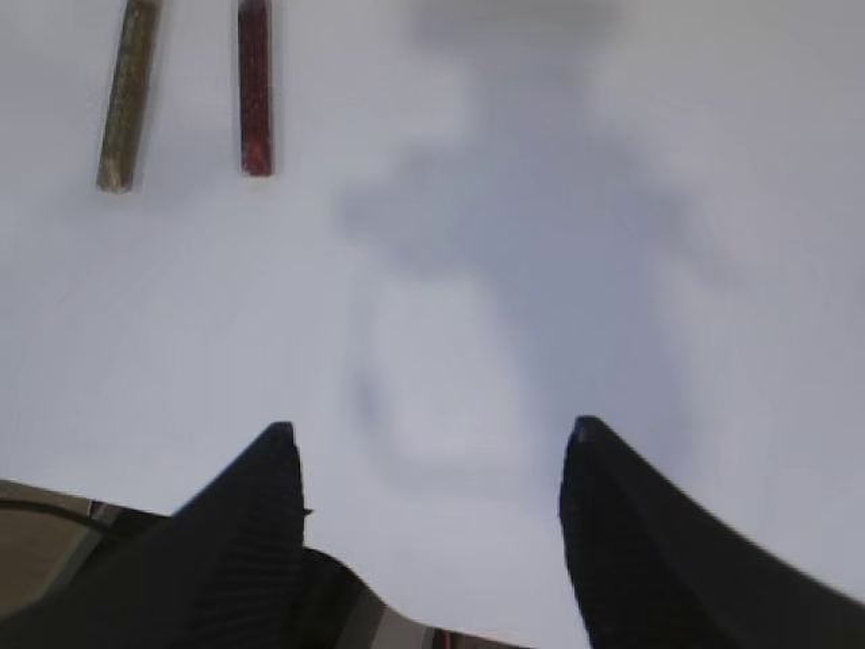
The gold pen seen at column 129, row 95 closer than 22 in to the fingertips? True or false?
True.
